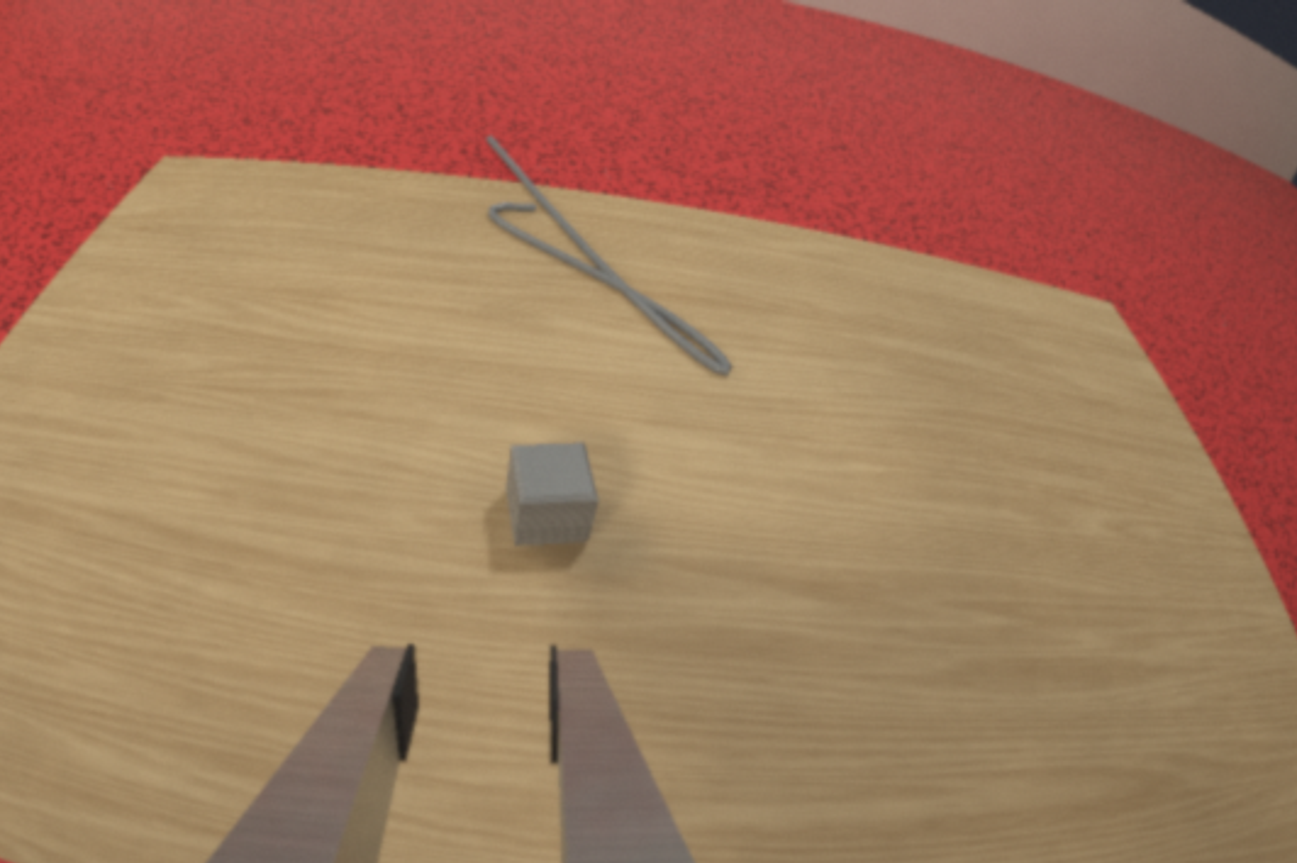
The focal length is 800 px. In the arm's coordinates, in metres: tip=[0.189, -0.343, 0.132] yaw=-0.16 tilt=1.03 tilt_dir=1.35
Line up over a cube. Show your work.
Cube: at (549, 493)
Spot straight below the gripper: (473, 779)
Error right in the image ≈ 0.017 m
Error up in the image ≈ 0.073 m
Image right, in the arm's axes = (cos(yaw), sin(yaw)) = (cos(-0.16), sin(-0.16)) = (0.987, -0.159)
Image up, in the arm's axes = (-sin(yaw), cos(yaw)) = (0.159, 0.987)
Move = error right × image right + error up × image up = 0.017 × (0.987, -0.159) + 0.073 × (0.159, 0.987) = (0.028, 0.069) m
New position = tip + move = (0.189, -0.343) + (0.028, 0.069) = (0.217, -0.274) m
Distance to move = √(0.028² + 0.069²) = 0.074 m
Lined up to begin with (within 0.02 m)? 0.074 ≥ 0.02, so no
